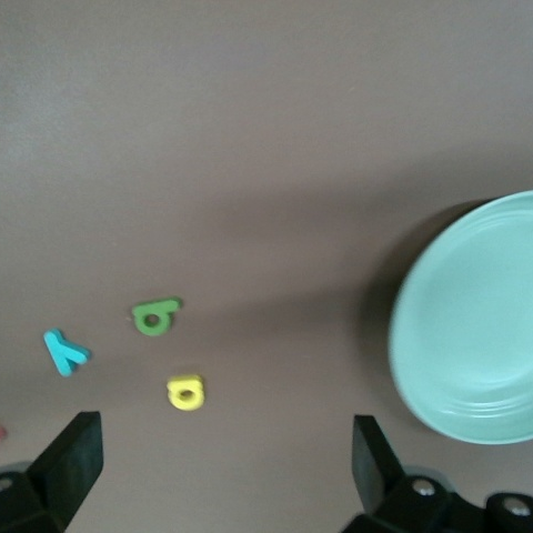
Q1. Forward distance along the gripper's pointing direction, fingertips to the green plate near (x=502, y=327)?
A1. 0.166 metres.

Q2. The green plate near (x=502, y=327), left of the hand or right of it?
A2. Right, judging by the image.

